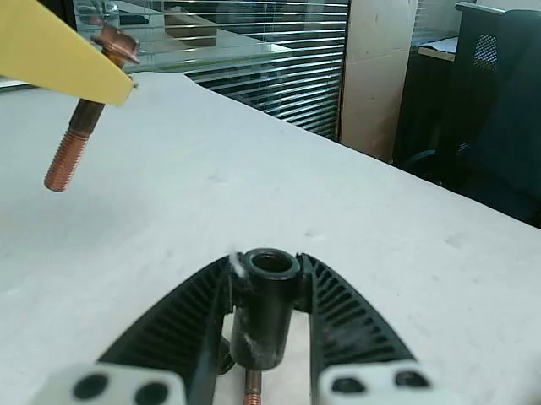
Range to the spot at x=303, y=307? 12.2cm
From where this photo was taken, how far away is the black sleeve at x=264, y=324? 12.2cm
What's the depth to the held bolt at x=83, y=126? 16.6cm
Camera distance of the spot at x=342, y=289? 11.3cm
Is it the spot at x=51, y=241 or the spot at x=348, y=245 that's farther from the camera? The spot at x=348, y=245
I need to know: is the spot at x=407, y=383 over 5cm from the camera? Yes
